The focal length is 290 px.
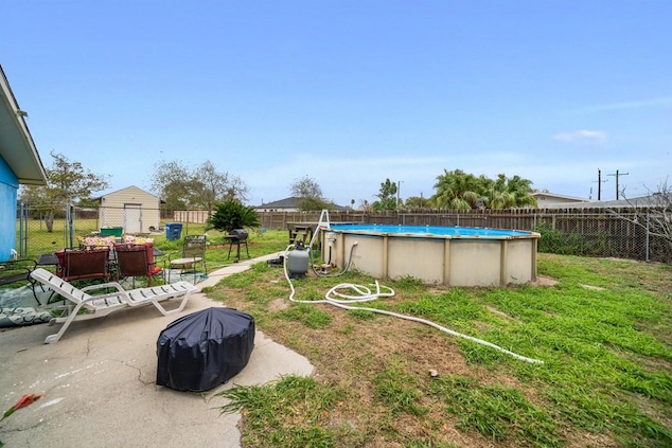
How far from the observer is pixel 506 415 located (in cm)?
213

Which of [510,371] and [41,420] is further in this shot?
[510,371]

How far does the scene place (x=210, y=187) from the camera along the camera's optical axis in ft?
96.9

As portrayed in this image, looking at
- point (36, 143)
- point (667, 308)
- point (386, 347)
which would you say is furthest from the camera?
point (36, 143)

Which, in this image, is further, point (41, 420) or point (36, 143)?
point (36, 143)

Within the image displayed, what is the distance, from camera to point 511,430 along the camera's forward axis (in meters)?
2.02

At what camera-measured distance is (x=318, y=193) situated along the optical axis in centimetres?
3992

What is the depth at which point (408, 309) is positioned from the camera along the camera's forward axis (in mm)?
4372

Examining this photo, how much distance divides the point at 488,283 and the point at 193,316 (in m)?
5.20

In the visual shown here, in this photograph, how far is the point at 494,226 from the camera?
1296 centimetres

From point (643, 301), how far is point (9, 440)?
7808 millimetres

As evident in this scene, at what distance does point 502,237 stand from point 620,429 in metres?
3.88

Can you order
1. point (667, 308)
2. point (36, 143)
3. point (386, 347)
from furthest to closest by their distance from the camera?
1. point (36, 143)
2. point (667, 308)
3. point (386, 347)

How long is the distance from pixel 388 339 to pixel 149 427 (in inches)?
92.5

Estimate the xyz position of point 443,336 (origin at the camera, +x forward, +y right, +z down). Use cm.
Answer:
(348, 128, 133)

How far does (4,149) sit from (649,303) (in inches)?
594

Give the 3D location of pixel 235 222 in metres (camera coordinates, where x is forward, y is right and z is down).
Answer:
(13.01, -4.46, -0.05)

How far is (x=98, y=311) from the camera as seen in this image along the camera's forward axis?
3.67 metres

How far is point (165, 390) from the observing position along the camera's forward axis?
2450mm

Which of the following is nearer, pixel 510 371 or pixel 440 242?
pixel 510 371

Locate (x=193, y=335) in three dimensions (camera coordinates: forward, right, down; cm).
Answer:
(244, -119, 93)

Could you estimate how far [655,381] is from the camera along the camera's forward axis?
2.59m

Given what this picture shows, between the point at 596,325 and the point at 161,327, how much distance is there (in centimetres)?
560
